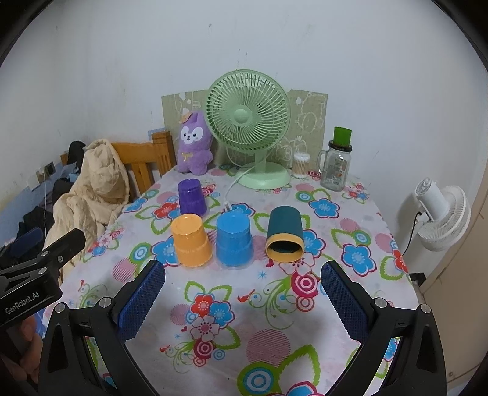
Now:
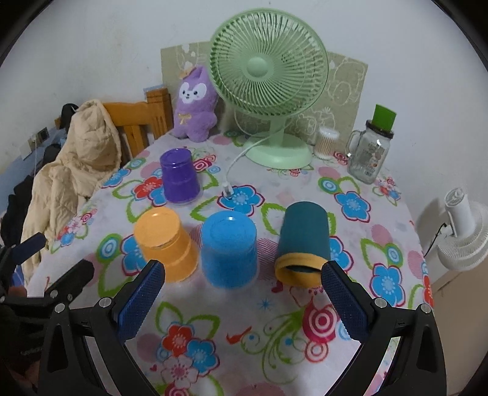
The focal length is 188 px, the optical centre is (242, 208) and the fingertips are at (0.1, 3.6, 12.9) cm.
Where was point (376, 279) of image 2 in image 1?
[347, 255]
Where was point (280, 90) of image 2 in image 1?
[258, 131]
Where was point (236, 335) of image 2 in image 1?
[244, 296]
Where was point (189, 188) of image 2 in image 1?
[200, 207]
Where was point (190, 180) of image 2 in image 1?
[201, 201]
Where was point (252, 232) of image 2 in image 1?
[249, 226]
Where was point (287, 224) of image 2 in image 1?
[271, 221]
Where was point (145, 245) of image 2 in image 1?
[181, 234]
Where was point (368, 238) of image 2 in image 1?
[338, 228]
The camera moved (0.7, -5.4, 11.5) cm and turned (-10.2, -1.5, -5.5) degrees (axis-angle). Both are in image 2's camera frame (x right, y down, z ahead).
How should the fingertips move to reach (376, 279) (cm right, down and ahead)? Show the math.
Match in image 1: (347, 255)
Lens distortion: too large to triangulate
Estimated depth ≈ 21.3 cm
Right of the camera ≈ 20.1 cm
Down from the camera ≈ 10.6 cm
From the fingertips = (right, down, depth) − fingertips = (20.1, 10.6, 21.3) − (0.1, 3.6, 12.9) = (20.0, 7.0, 8.4) cm
Between the fingers? no
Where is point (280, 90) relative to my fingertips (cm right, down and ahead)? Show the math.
Match in image 1: (258, 131)
Lens distortion: too large to triangulate
Estimated depth ≈ 25.7 cm
Right of the camera ≈ 6.3 cm
Down from the camera ≈ -19.1 cm
From the fingertips = (right, down, depth) − fingertips = (6.3, -19.1, 25.7) − (0.1, 3.6, 12.9) = (6.2, -22.7, 12.8) cm
Between the fingers? no
